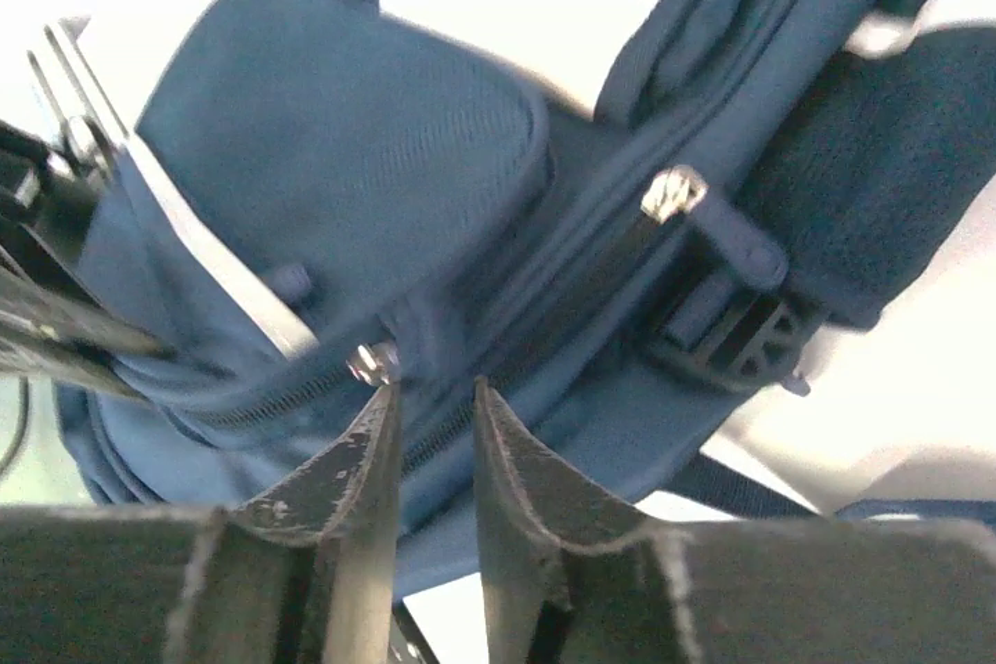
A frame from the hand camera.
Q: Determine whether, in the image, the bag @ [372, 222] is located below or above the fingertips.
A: The bag @ [372, 222] appears above the fingertips in the image.
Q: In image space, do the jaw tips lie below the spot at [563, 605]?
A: No.
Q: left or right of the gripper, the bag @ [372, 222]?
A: The answer is left.
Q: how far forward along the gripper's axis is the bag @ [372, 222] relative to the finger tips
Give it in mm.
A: 55 mm ahead.
